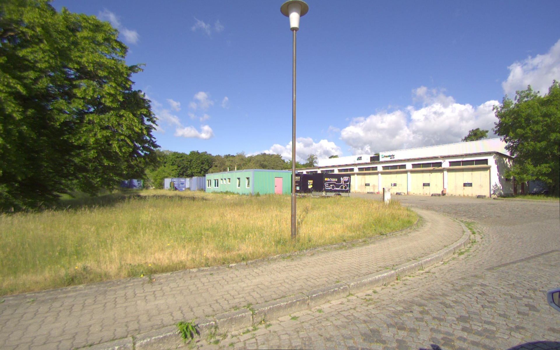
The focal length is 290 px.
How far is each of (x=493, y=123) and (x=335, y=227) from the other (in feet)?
127

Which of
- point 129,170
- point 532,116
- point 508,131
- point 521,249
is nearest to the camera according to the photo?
point 521,249

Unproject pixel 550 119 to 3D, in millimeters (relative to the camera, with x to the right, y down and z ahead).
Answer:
(28352, -5828, 30372)

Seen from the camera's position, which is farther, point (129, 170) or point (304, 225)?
point (129, 170)

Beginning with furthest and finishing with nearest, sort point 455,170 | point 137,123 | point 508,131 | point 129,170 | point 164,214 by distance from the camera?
1. point 455,170
2. point 508,131
3. point 129,170
4. point 137,123
5. point 164,214

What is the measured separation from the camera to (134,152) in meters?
17.5

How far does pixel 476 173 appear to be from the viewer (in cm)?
3804

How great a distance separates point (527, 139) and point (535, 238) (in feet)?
112

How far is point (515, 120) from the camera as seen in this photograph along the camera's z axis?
32.7 meters

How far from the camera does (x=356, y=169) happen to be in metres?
56.3

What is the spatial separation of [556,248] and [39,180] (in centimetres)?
2046

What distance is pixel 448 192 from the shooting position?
41.2 metres

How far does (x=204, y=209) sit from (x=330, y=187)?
1461cm

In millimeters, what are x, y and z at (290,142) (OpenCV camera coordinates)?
(199, -751, 6476)

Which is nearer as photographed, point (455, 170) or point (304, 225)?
point (304, 225)

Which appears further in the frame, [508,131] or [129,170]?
[508,131]

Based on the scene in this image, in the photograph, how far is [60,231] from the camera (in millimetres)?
6604

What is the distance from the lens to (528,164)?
32.5 meters

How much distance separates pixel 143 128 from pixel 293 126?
9677 mm

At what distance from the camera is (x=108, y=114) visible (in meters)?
12.9

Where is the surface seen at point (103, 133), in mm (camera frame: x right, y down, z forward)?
(-7982, -1897, 12856)

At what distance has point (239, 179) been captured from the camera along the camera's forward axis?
33623 mm

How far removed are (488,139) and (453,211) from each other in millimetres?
80080
